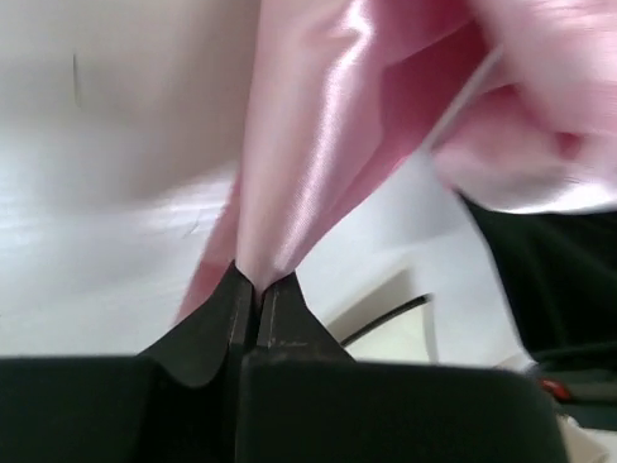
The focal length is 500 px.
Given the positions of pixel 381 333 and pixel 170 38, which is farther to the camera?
pixel 381 333

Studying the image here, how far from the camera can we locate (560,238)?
0.184 metres

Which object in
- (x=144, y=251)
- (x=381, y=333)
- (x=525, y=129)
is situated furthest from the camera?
(x=381, y=333)

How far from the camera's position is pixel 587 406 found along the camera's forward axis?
182 mm

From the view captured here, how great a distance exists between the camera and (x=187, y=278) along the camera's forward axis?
0.215 metres

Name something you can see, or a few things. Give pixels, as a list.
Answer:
- cloth (344, 87)

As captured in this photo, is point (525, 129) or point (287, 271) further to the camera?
point (525, 129)

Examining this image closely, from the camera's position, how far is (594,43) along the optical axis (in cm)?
13.0

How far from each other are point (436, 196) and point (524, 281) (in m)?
0.095

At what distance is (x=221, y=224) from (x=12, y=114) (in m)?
0.089

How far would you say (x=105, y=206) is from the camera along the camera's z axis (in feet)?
0.593

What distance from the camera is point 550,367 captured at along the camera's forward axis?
19.8 centimetres

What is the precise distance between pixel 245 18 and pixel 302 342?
12.9 centimetres

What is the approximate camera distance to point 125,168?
0.177 m

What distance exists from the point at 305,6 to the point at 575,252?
12.5 centimetres

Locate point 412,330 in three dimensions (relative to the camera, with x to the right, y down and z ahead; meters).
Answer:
(0.069, 0.066, 0.335)

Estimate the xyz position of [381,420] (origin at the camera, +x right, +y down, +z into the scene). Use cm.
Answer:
(0.5, 1.2, 3.3)

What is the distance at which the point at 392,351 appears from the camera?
33.0cm
